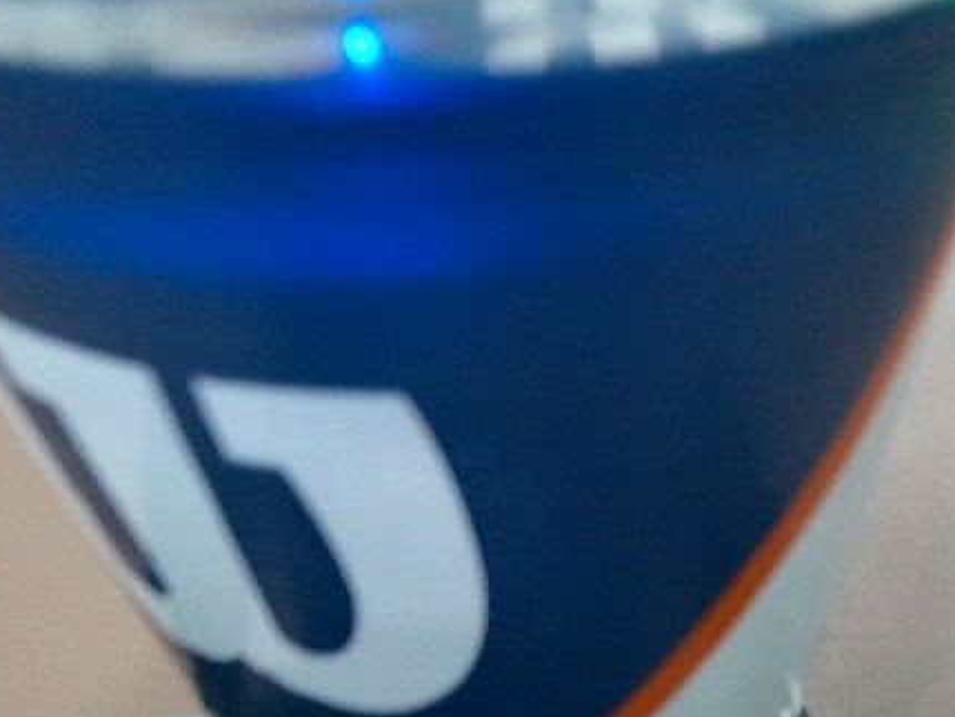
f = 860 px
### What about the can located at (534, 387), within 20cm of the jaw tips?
yes

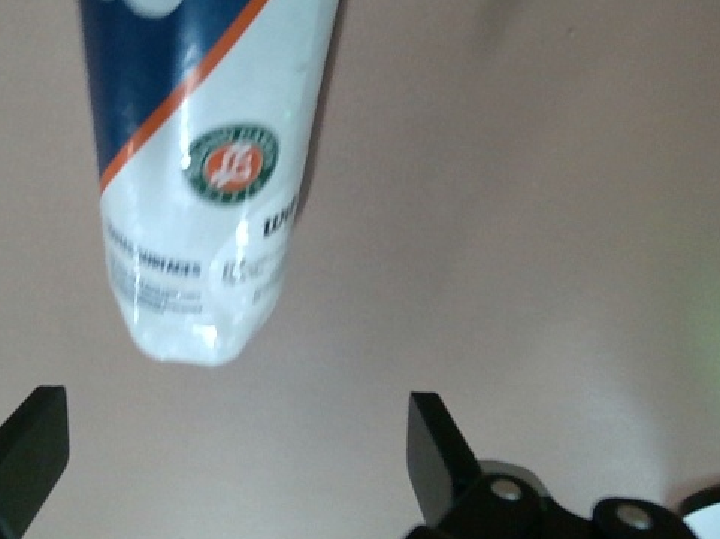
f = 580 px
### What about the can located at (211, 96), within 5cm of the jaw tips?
no

